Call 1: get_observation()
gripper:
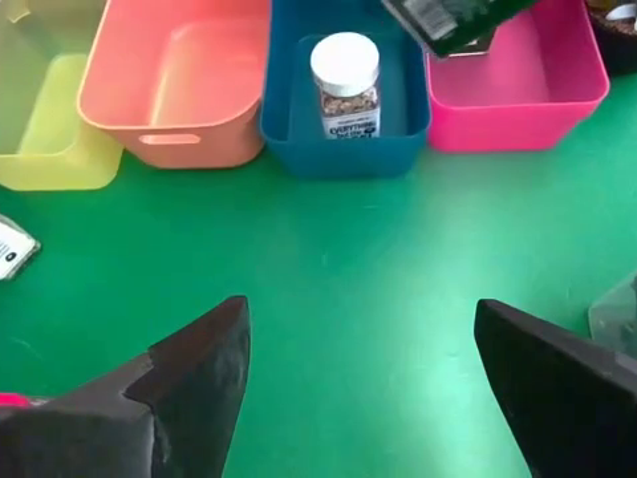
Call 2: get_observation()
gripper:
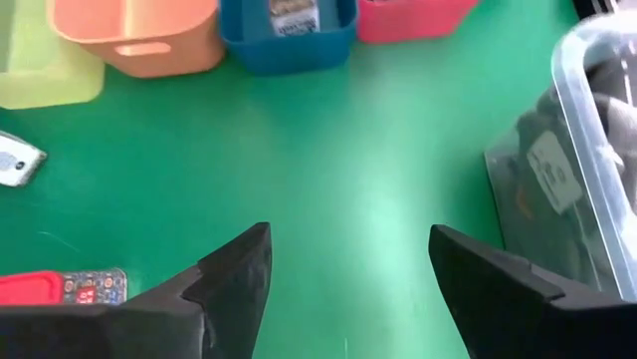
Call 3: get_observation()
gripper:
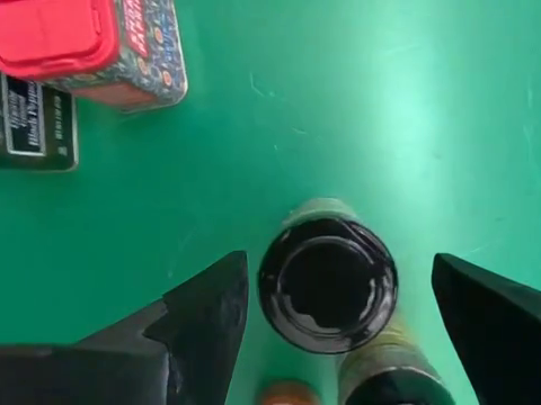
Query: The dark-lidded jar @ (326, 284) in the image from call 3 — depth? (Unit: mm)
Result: Somewhere near 110 millimeters.
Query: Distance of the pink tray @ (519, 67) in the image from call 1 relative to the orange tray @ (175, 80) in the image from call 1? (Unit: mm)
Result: Just about 334 millimeters.
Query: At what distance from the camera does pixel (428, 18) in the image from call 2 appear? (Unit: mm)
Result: Approximately 321 millimeters.
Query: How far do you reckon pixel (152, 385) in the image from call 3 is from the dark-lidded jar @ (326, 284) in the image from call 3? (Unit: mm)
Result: Straight line: 65 millimeters.
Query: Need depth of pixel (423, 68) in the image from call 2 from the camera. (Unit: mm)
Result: The depth is 349 millimeters.
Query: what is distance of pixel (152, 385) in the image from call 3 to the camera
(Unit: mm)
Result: It's roughly 55 millimeters from the lens.
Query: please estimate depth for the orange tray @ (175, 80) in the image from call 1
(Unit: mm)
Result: 436 millimeters or so.
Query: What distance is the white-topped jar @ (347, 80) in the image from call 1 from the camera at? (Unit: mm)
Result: Depth: 278 millimeters.
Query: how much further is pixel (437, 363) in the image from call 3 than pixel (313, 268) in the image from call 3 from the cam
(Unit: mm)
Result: Something like 103 millimeters.
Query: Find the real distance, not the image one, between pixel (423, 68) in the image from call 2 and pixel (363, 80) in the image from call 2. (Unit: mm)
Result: About 68 millimeters apart.
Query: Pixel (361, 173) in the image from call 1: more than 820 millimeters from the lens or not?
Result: no
